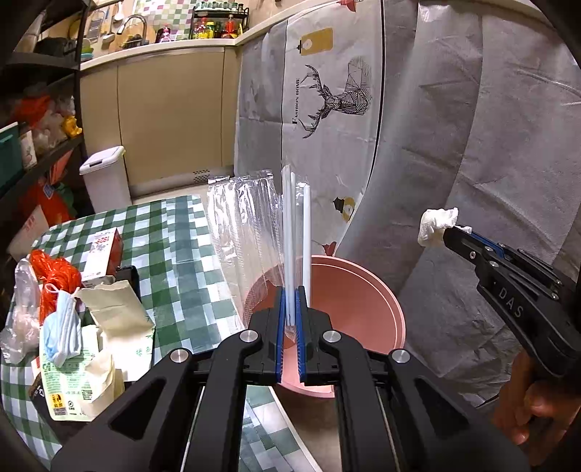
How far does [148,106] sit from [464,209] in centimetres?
123.2

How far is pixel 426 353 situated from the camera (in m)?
0.320

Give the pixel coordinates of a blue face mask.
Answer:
(62, 334)

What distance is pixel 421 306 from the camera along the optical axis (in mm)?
335

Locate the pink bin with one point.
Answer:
(378,301)

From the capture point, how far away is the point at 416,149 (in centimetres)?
26.5

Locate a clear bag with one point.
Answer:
(18, 320)

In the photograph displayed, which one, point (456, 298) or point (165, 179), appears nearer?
point (456, 298)

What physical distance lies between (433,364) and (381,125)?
0.446m

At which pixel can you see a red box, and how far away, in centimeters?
(104, 251), 25.3 centimeters

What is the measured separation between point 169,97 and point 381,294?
1.173m

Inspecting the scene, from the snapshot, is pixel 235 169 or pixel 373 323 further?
pixel 235 169

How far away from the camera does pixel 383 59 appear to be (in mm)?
271

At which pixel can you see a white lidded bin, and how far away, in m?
(105, 178), 0.667 m

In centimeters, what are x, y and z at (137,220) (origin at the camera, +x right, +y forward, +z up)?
(-31.7, 38.2, 3.2)

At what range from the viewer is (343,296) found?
42.0 cm

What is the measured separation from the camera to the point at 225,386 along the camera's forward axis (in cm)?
5.1

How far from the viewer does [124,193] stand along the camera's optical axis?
82.0 centimetres

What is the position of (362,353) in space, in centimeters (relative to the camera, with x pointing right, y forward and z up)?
(2.5, 6.6, -4.0)

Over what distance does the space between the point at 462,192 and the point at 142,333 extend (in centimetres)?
45.9

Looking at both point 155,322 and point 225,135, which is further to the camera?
point 225,135

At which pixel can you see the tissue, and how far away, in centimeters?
(436,222), 14.8 centimeters

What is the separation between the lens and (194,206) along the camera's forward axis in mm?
446
